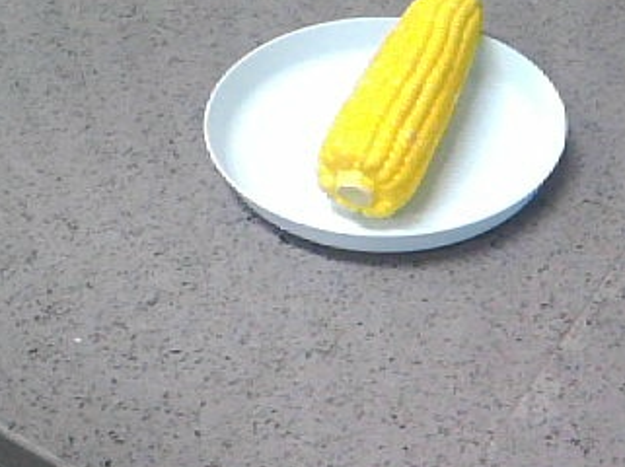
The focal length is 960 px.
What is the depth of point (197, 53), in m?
0.555
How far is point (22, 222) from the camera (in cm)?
45.7
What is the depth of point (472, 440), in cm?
38.5
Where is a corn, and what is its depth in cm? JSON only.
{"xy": [402, 71], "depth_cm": 46.5}
